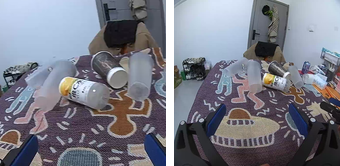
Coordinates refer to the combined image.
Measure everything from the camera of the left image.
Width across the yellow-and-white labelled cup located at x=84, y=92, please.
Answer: ~6.0 cm.
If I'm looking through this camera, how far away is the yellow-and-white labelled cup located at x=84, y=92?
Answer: ~30.7 cm.
